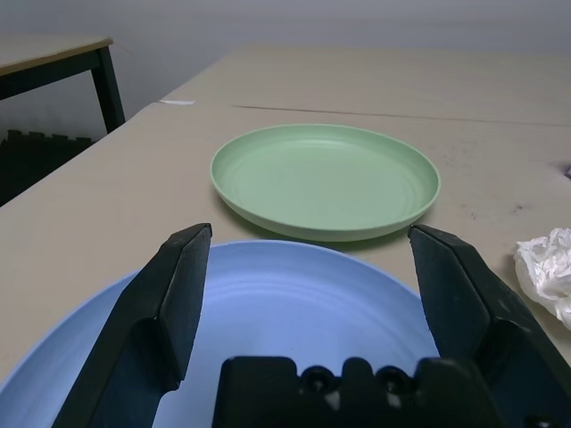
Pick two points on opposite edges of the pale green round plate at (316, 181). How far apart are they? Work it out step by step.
Physical size ≈ 18.2 cm
Endpoints: (212, 176), (439, 189)
Apparent size = sqrt((439 - 212)^2 + (189 - 176)^2) = 227 px
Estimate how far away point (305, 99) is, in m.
0.558
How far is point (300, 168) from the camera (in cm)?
33.7
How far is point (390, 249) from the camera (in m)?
0.249
